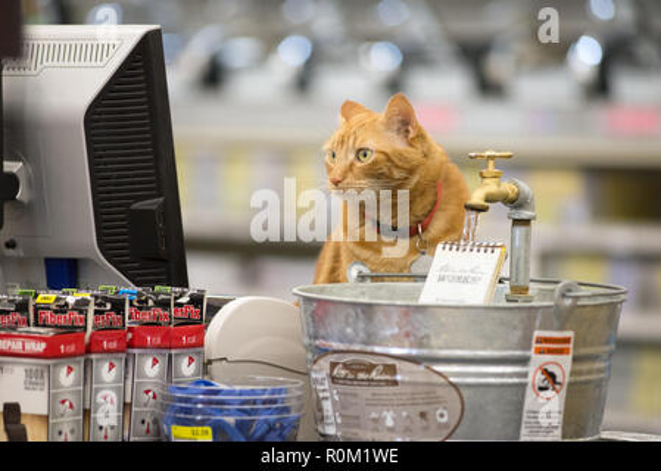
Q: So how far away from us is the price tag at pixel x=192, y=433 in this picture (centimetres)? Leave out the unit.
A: 185.0
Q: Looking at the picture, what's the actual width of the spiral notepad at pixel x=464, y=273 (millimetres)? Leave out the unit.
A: 90
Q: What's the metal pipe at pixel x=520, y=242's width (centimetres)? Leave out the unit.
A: 2.6
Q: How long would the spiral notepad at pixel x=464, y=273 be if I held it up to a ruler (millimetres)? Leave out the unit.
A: 128
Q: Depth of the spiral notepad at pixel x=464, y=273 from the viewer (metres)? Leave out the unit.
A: 1.944
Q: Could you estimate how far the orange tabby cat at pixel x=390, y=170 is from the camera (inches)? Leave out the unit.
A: 99.5
